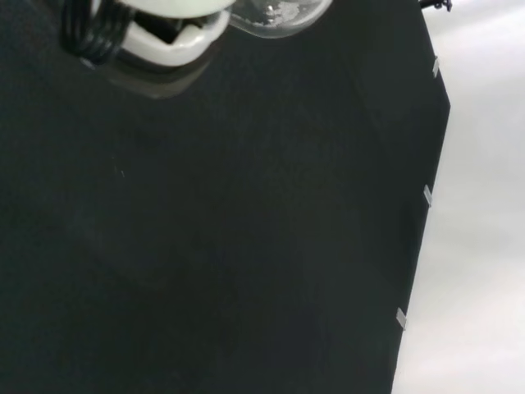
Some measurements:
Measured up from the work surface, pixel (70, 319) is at zero centimetres.
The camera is thirty centimetres above the work surface.
